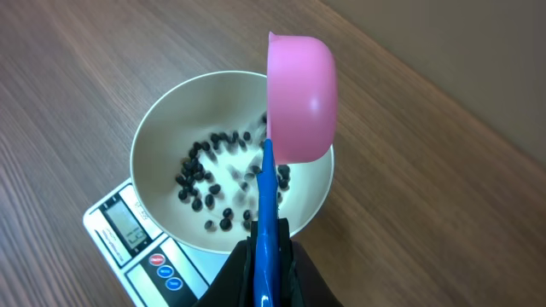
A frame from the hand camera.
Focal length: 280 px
Would the display appear on the left or right if this photo were shown unmirrored?
left

After a horizontal flip (left swapped with right), which half of the image would the display be in, right or left?
right

